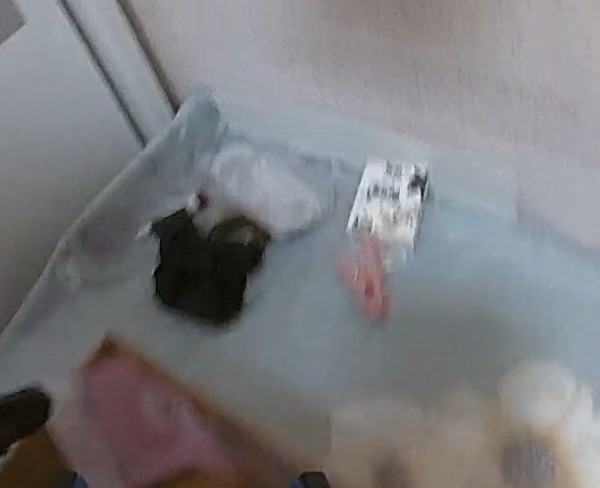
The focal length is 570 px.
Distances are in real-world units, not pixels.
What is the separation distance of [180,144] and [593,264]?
0.320m

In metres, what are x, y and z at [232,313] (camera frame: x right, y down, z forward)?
(-0.044, 0.045, 0.370)

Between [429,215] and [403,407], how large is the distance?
13.4 cm

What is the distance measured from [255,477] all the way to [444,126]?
0.239 meters

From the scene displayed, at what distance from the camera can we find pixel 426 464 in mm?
293

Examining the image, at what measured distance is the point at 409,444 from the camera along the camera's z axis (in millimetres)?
303

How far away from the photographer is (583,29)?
0.833 feet

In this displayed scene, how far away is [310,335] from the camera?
1.174 ft

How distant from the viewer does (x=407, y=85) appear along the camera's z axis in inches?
13.76

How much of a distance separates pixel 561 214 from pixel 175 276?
9.99 inches

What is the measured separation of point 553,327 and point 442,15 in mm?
184

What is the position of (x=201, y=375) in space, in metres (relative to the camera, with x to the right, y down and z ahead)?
(-0.062, 0.083, 0.354)

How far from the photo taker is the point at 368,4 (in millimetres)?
317

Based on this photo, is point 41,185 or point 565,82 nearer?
point 565,82

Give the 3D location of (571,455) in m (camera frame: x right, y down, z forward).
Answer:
(0.149, 0.102, 0.267)

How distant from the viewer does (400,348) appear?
1.116ft

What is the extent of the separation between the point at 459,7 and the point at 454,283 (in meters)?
0.164

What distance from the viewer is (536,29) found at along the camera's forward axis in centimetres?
27.0

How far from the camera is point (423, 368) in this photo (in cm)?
32.8
